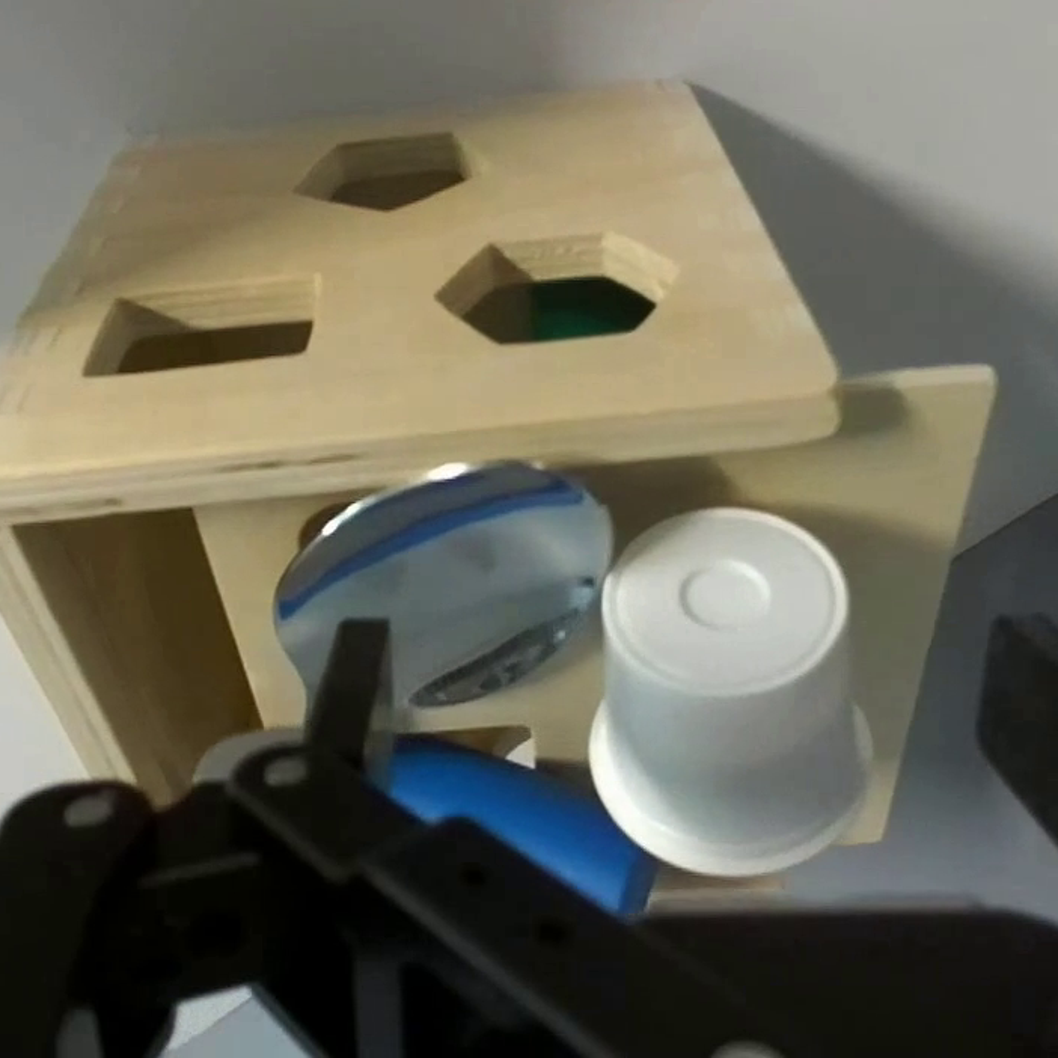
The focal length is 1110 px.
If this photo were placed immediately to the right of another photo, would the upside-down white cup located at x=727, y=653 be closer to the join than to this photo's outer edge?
No
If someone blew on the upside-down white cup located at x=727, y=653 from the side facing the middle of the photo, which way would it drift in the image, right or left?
Right
